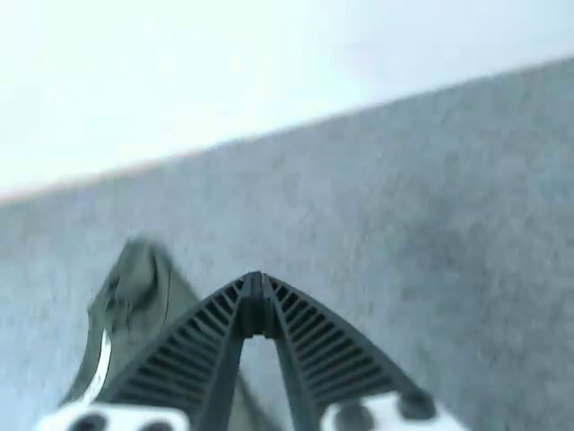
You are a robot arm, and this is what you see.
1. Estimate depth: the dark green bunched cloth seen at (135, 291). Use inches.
15.0
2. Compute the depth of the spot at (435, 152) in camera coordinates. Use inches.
16.0
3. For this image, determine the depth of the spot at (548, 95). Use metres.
0.406
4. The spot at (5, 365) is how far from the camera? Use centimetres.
40.5
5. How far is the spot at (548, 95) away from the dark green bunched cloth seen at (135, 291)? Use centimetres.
44.7
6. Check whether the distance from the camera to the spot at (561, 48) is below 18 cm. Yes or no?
No.
